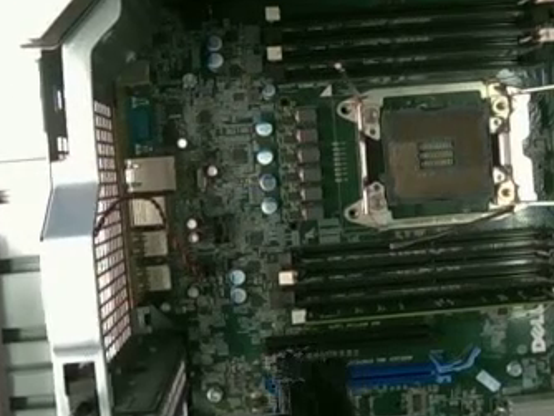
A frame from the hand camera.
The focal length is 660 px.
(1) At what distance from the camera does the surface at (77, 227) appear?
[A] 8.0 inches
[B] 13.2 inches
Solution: A
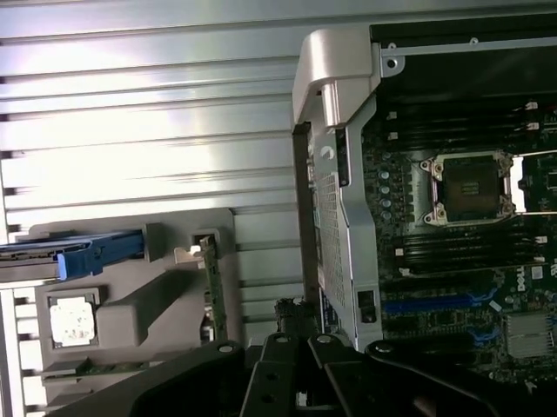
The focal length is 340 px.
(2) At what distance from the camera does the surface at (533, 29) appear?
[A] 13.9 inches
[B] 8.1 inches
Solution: B
